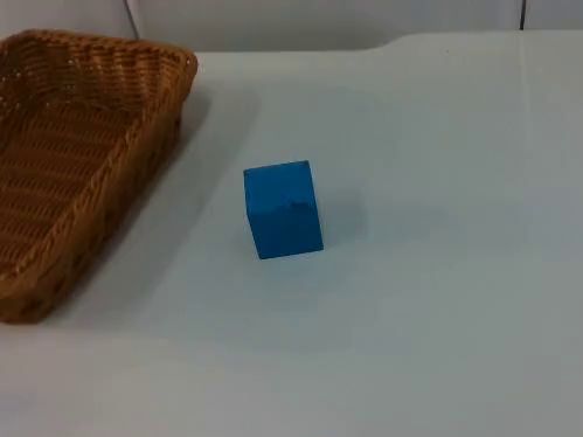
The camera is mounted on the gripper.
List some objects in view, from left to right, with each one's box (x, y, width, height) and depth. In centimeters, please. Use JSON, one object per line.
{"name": "brown wicker basket", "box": [0, 30, 197, 292], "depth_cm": 64.1}
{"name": "blue cube", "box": [244, 161, 80, 98], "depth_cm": 50.1}

